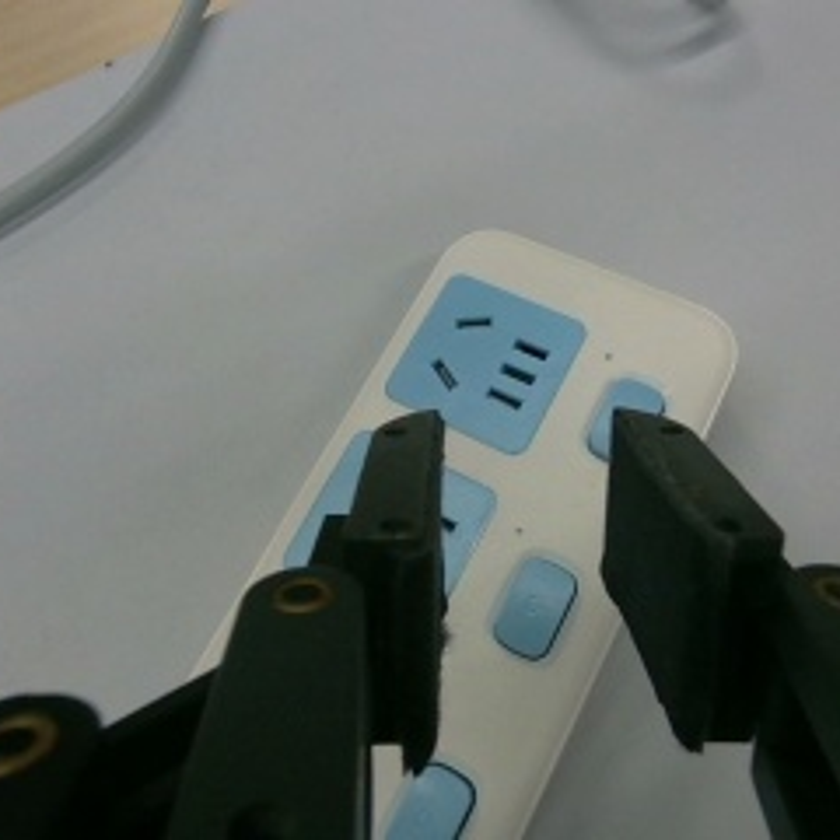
If objects in the photo were listed from top to bottom, which of the blue switch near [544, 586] or the power strip would come earlier?
the power strip
If this photo were turned upside down, which would then appear higher in it: the blue switch or the power strip?
the blue switch
